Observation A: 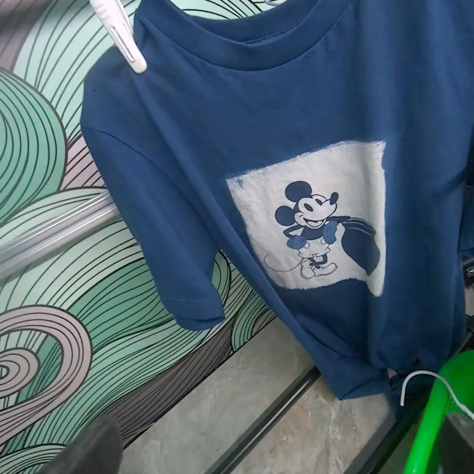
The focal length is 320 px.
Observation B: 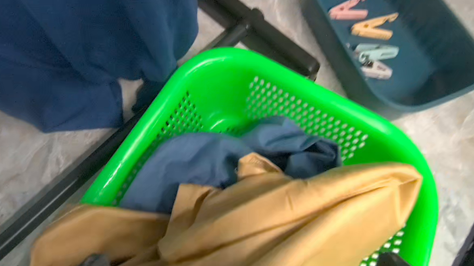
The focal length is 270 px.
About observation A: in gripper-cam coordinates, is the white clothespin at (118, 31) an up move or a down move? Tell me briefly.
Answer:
That's a move up.
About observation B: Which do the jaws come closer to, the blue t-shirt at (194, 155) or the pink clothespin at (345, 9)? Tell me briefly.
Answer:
The blue t-shirt is closer.
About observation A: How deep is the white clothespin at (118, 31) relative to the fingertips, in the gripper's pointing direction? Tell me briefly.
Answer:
26.3 cm.
